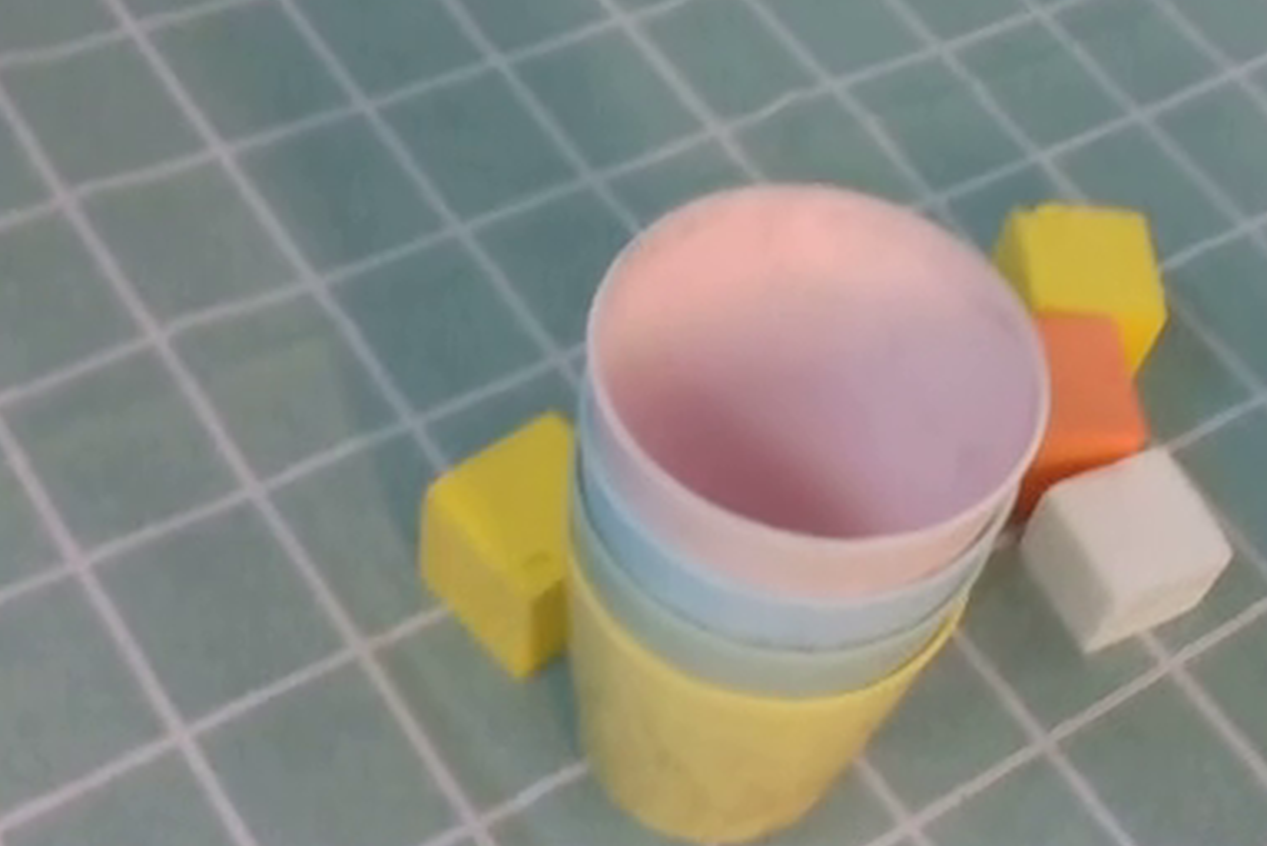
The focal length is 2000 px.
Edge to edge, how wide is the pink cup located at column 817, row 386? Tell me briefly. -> It measures about 77 mm.
